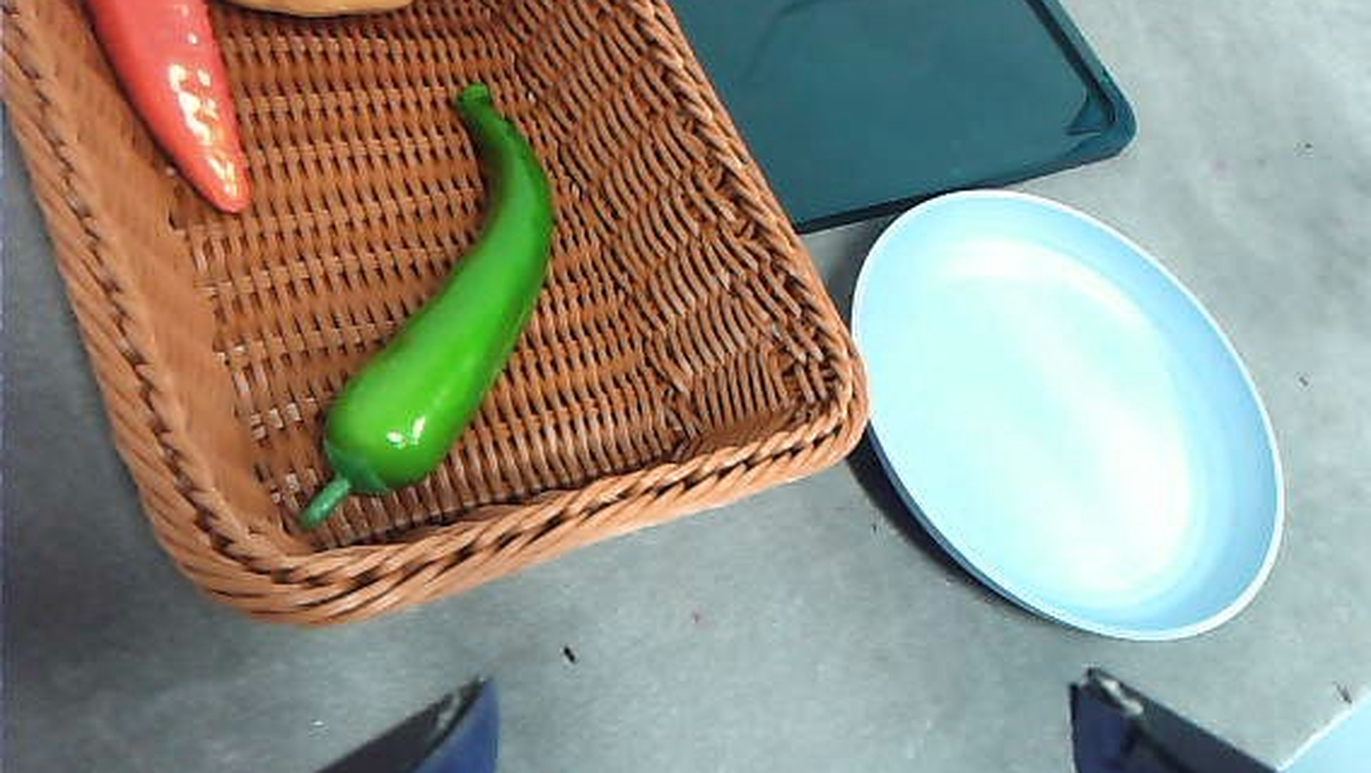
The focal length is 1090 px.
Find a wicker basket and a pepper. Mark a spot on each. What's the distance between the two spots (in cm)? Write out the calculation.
Wicker basket: pixel (725, 271), depth ≈ 35.7 cm
Pepper: pixel (447, 332), depth ≈ 30.7 cm
Offset across the image ≈ 7.9 cm
Depth offset = 35.7 - 30.7 = 5.0 cm
Total distance = sqrt(offset across the image^2 + depth offset^2) = sqrt(7.9^2 + 5.0^2) = 9.3 cm
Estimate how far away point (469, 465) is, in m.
0.324
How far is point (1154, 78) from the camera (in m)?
0.595
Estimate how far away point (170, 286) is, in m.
0.287
